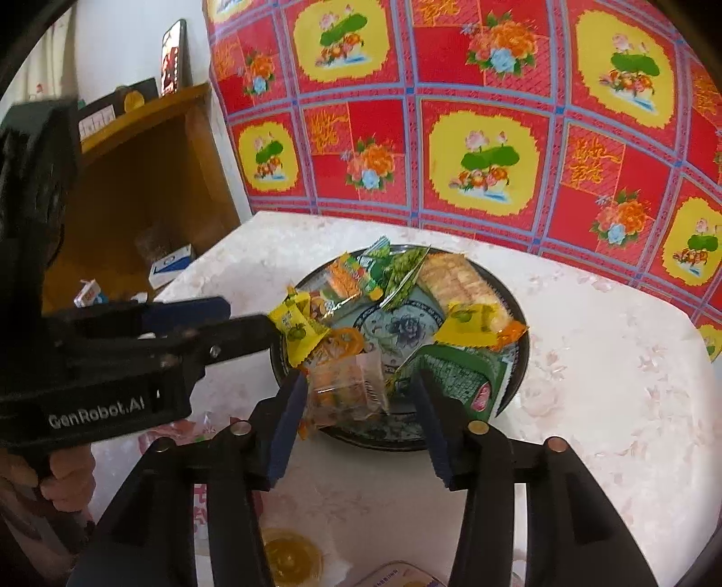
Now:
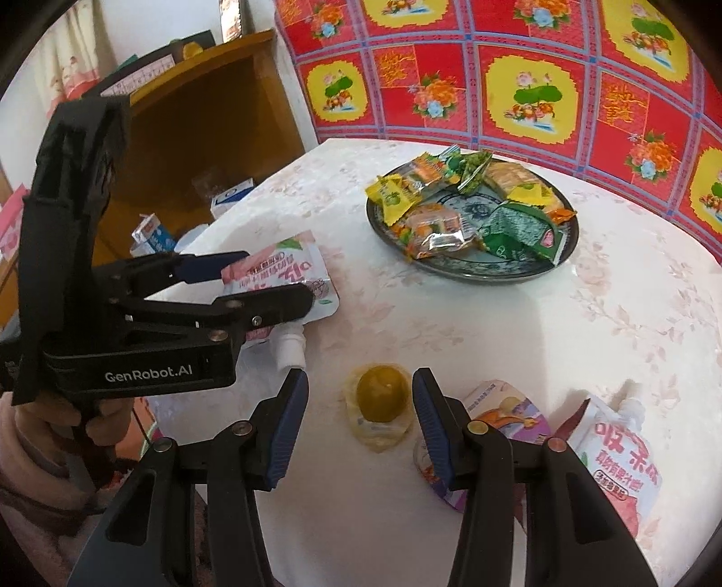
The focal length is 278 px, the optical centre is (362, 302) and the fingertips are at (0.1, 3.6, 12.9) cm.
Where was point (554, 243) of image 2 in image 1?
[490, 397]
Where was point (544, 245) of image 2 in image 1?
[476, 409]
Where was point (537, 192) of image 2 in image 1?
[475, 324]
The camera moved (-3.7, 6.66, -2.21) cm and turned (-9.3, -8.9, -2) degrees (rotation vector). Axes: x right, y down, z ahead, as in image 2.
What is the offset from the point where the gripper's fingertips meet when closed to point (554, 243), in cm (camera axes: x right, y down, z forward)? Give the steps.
Match in image 1: (490, 397)
Lens distortion: too large to triangulate
Estimated depth ≈ 13.7 cm
Right of the camera ≈ 11.7 cm
Down from the camera ≈ -3.6 cm
From the fingertips = (right, down, depth) - fingertips = (11.7, -3.6, 13.7) - (0.1, 3.6, 12.9) = (11.6, -7.2, 0.8) cm
Would the fingertips close on that exact spot? no
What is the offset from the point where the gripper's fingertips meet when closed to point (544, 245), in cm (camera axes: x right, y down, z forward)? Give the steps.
Match in image 1: (476, 409)
Lens distortion: too large to triangulate
Estimated depth ≈ 13.7 cm
Right of the camera ≈ 10.9 cm
Down from the camera ≈ -3.4 cm
From the fingertips = (right, down, depth) - fingertips = (10.9, -3.4, 13.7) - (0.1, 3.6, 12.9) = (10.8, -7.0, 0.8) cm
Would the fingertips close on that exact spot? no
